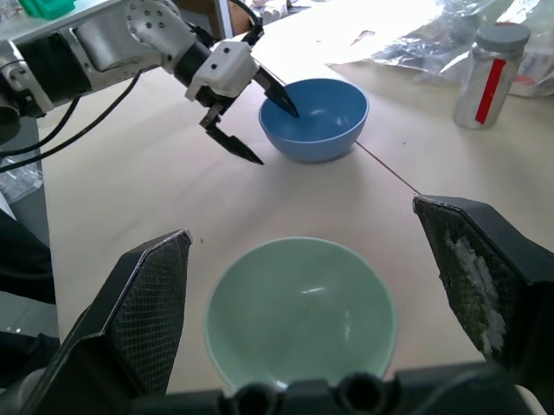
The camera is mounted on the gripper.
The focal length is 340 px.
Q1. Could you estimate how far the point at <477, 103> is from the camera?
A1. 405 mm

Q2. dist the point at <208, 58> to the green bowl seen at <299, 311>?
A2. 237 mm

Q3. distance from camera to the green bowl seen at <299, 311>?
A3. 275 mm

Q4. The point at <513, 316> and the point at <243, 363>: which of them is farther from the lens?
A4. The point at <243, 363>

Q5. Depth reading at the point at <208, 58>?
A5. 310 mm

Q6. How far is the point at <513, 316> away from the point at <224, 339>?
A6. 216 mm

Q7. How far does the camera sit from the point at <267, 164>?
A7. 421 mm

